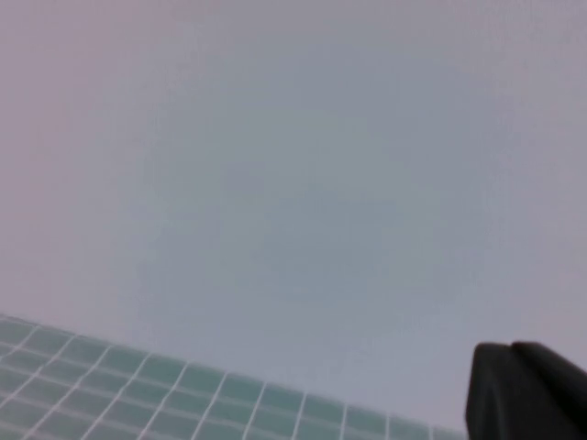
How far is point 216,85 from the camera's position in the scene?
0.52 metres

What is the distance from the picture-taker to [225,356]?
2.059 ft

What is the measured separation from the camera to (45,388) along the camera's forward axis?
22.46 inches

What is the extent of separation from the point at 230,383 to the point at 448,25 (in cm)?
42.5

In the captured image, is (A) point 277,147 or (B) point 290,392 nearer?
(A) point 277,147

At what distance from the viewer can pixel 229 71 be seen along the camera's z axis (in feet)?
1.68

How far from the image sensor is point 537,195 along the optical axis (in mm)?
498

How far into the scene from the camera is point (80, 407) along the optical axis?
0.55 m

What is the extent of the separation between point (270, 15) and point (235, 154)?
131mm

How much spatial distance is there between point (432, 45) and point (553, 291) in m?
0.26

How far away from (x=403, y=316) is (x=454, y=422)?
13.6 centimetres

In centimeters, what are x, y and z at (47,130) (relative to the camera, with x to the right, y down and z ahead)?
(-24.5, -9.9, 57.3)

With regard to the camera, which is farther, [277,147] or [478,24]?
[277,147]

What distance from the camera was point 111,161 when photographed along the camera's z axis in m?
0.57

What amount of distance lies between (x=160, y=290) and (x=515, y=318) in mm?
368

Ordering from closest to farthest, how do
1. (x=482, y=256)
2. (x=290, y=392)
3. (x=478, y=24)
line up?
(x=478, y=24) → (x=482, y=256) → (x=290, y=392)

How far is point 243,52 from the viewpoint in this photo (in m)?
0.50

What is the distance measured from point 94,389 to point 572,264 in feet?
1.59

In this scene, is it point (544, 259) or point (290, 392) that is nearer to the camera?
point (544, 259)

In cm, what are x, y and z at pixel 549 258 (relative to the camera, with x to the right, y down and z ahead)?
(24.3, 2.9, 51.5)

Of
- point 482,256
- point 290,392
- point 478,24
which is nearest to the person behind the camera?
point 478,24

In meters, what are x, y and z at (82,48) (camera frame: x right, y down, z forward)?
(-0.195, -0.171, 0.534)

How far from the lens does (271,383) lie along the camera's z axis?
62.8cm
